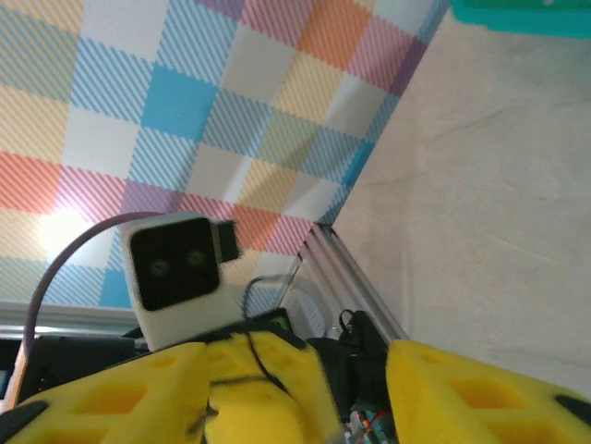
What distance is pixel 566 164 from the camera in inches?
12.76

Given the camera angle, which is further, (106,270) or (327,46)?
(106,270)

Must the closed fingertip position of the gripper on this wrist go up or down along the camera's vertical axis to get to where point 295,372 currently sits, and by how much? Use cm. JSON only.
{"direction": "down", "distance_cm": 2.1}

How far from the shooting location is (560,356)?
30.1 cm

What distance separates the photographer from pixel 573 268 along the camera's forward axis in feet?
0.997

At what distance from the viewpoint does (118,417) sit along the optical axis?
60 mm

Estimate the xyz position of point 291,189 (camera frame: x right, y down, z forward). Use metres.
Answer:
(0.000, -0.060, 0.640)

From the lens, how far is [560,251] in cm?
31.6

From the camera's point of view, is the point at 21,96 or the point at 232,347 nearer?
the point at 232,347

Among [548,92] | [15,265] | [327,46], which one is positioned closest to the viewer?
[548,92]

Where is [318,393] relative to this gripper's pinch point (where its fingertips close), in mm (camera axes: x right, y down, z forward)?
(8, 23, 30)

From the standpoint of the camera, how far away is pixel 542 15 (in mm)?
259

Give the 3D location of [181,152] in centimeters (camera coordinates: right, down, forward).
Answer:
(-16.5, -10.7, 54.6)

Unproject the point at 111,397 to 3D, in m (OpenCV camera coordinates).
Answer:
(-0.036, 0.035, 0.072)

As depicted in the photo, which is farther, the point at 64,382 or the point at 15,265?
the point at 15,265

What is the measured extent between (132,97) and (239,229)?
0.901 ft

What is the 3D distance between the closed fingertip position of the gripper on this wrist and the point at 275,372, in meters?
0.049

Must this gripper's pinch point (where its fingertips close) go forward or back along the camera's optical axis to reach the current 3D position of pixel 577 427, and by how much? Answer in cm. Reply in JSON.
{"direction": "back", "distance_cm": 3.8}

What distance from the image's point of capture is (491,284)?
0.364 m

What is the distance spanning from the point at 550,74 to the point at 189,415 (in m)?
0.431

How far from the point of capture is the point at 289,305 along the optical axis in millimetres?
723

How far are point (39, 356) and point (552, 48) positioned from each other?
1.627 ft

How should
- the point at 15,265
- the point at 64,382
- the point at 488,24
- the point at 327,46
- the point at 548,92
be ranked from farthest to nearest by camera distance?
the point at 15,265 → the point at 327,46 → the point at 548,92 → the point at 488,24 → the point at 64,382

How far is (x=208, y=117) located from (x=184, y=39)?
0.105 m

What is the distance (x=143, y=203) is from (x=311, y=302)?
33.2 centimetres

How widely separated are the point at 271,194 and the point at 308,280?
176 mm

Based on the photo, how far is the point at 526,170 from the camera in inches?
13.95
